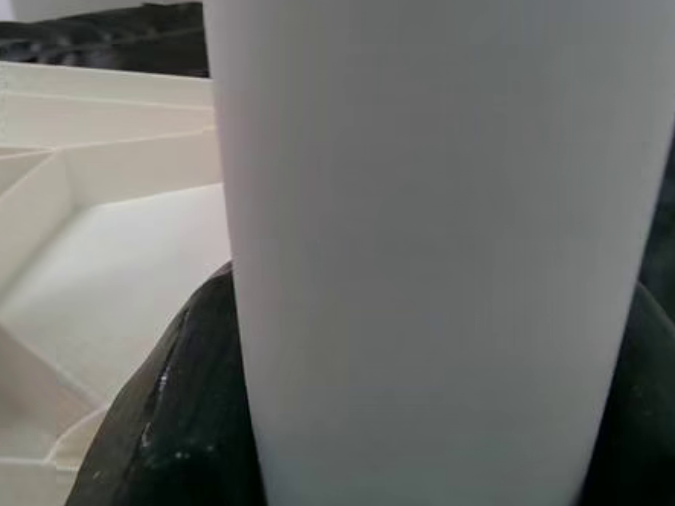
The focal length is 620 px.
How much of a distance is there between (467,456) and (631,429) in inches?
0.62

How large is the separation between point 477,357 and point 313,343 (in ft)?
0.046

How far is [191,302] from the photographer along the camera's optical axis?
72 mm

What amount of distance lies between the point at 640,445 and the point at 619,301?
0.044ft

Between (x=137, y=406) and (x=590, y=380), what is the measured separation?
43 millimetres

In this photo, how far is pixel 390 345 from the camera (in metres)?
0.053

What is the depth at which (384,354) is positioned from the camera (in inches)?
2.09

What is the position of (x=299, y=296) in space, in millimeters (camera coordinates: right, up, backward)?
(-3, -4, -54)

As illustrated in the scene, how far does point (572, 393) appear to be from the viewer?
5.6 cm

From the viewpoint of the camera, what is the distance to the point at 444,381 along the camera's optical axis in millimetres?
54

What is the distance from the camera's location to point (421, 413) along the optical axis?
2.15 inches

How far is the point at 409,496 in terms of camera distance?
0.058 meters

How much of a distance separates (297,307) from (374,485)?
0.73 inches

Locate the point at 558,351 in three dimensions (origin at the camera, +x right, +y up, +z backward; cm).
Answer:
(1.9, -0.8, -5.4)

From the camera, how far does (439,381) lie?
54 mm

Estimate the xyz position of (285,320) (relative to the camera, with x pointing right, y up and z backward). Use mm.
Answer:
(-5, -6, -55)

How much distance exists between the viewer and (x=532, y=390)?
2.15 inches
